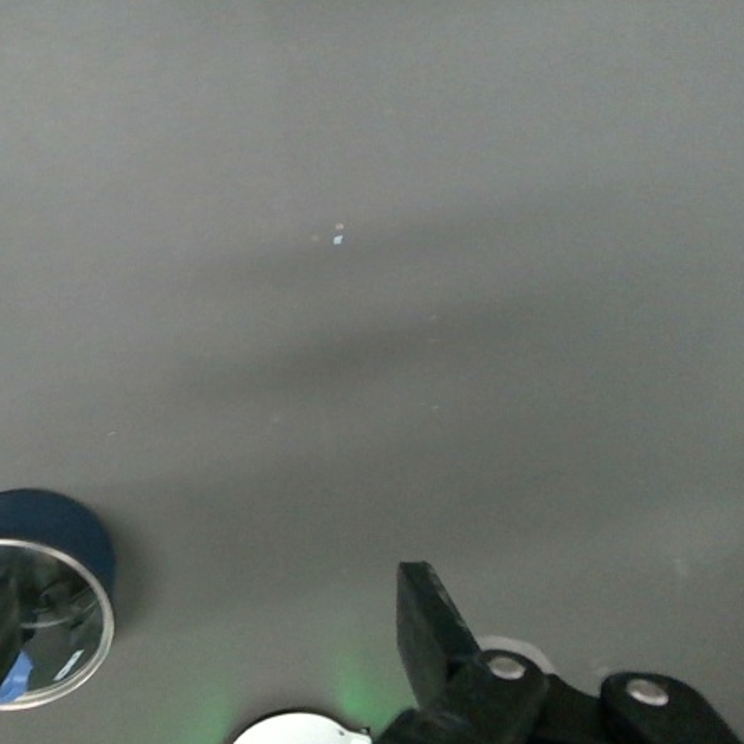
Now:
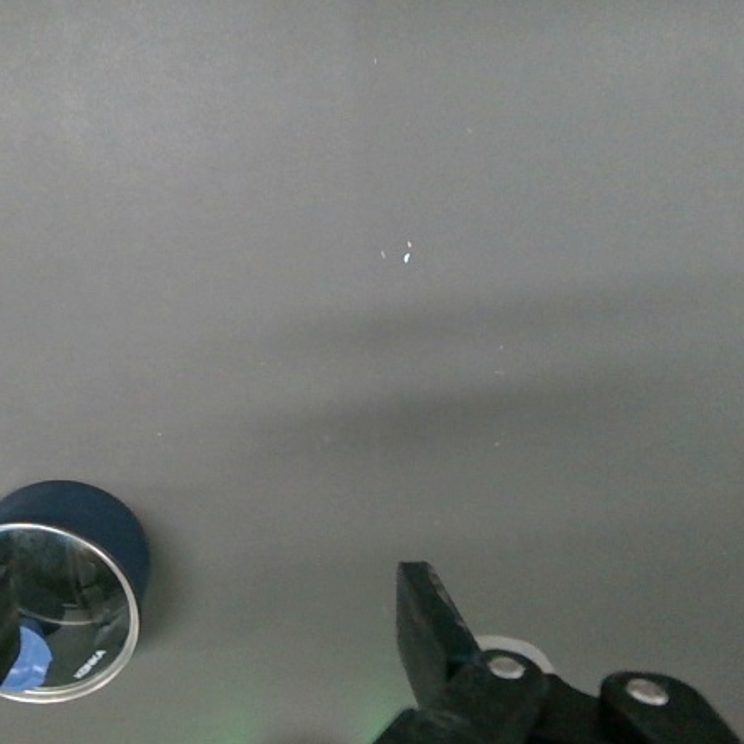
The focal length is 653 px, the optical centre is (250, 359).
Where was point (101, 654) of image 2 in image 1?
[79, 654]
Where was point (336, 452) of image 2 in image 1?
[287, 432]
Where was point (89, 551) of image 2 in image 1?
[55, 558]
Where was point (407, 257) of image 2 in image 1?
[338, 239]
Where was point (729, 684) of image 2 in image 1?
[651, 596]
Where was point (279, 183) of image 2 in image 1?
[208, 176]
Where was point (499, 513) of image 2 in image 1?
[443, 471]
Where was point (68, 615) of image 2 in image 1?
[40, 618]
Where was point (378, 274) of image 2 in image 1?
[312, 258]
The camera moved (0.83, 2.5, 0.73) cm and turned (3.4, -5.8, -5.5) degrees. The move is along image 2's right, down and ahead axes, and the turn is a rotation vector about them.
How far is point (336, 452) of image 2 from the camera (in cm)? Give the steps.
Same point in image 1: (287, 432)
Lens distortion: small
Without the rotation = (287, 432) rotated by (-3.4, 5.8, 5.5) degrees = (345, 479)
Shift in y = 479 - 452 = 27 px
Pixels from centre = 479 - 359 = 120 px
Depth = (focal length * move down - pixels from centre * move ahead) / shift = (653 * 2.5 - 120 * 0.73) / 27 = (1632.5 - 87.6) / 27 = 1544.9 / 27 = 57.2 cm
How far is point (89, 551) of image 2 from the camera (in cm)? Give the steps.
Same point in image 1: (55, 558)
Lens distortion: small
Without the rotation = (55, 558) rotated by (-3.4, 5.8, 5.5) degrees = (102, 579)
Shift in y = 579 - 551 = 28 px
Pixels from centre = 579 - 359 = 220 px
Depth = (focal length * move down - pixels from centre * move ahead) / shift = (653 * 2.5 - 220 * 0.73) / 28 = (1632.5 - 160.6) / 28 = 1471.9 / 28 = 52.6 cm
